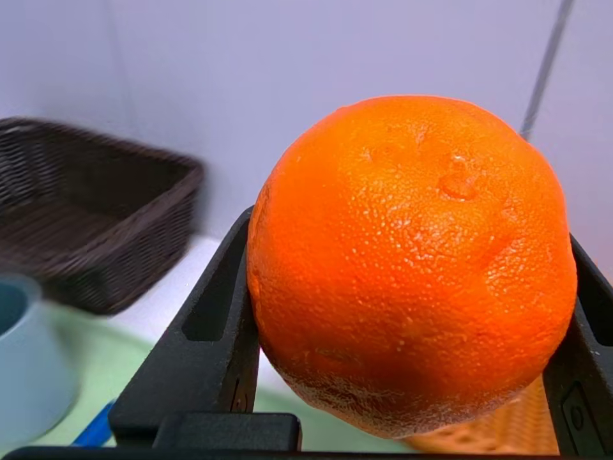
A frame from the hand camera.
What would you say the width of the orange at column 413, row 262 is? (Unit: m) Roughly 0.065 meters
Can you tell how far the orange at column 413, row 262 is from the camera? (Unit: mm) Roughly 69 millimeters
